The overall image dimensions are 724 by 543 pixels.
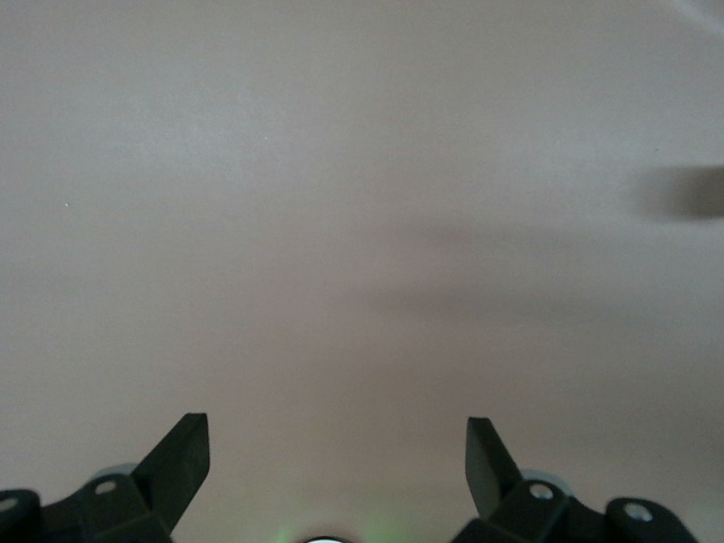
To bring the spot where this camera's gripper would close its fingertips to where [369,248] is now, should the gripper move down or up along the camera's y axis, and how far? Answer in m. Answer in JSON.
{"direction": "up", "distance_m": 0.102}

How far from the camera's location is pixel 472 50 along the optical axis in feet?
1.90

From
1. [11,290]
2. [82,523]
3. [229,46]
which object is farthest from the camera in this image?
[11,290]

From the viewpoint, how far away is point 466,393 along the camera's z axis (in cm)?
68.5

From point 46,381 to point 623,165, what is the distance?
35.52 inches

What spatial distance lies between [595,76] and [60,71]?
70.8 centimetres

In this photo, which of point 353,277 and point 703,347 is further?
point 703,347

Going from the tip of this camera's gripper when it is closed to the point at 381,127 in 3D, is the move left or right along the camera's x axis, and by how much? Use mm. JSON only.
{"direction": "right", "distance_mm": 32}

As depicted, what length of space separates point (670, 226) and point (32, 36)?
2.969ft

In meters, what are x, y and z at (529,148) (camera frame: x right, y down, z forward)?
(0.230, -0.178, 0.610)

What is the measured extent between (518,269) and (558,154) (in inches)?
6.74

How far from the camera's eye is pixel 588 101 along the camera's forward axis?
0.60 meters

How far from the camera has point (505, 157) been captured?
0.61m

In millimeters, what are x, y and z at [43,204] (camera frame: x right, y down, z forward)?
(-440, -99, 594)

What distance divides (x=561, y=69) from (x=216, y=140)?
47.6 cm

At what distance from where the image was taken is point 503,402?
0.69 meters

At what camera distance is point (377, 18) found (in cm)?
56.5

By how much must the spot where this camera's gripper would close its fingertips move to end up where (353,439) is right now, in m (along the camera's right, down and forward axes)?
(-0.009, 0.196, 0.529)

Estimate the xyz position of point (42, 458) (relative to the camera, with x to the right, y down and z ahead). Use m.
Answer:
(-0.501, 0.283, 0.674)

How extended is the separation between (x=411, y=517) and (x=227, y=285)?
1.599 feet

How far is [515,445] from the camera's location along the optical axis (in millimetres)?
709

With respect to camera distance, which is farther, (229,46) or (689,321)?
(689,321)

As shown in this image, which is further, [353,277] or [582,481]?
[582,481]

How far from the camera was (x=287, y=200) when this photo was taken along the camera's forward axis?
1.997ft

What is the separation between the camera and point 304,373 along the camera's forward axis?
0.67 m

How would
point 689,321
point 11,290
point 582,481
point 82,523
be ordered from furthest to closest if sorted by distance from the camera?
1. point 582,481
2. point 689,321
3. point 11,290
4. point 82,523

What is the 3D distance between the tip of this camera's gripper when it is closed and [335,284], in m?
0.48
